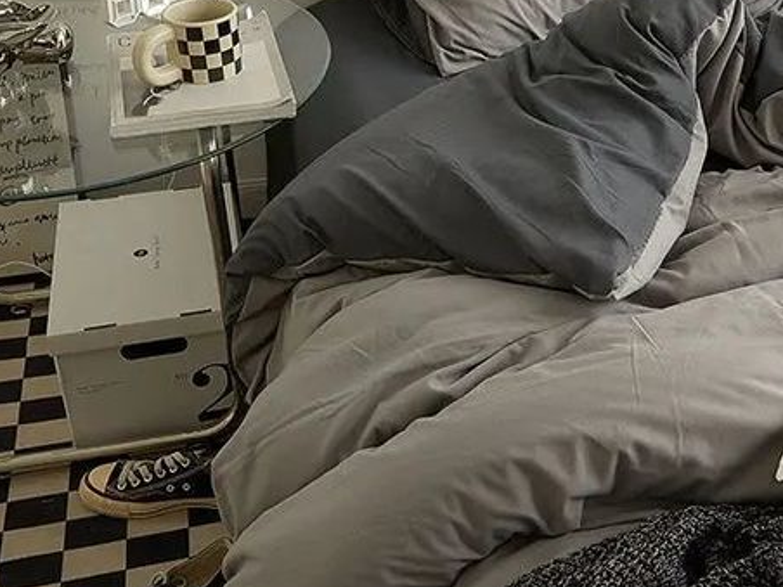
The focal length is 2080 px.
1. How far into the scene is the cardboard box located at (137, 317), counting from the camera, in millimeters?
Around 2746 mm.
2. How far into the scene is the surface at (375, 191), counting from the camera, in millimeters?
Around 2433 mm.
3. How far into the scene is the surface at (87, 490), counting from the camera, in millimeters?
Around 2770 mm.
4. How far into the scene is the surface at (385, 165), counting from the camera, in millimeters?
Around 2454 mm.
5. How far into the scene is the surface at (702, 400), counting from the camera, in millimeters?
Around 2148 mm.
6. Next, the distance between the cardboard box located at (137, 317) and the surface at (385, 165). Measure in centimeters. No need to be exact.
Close to 50 cm.
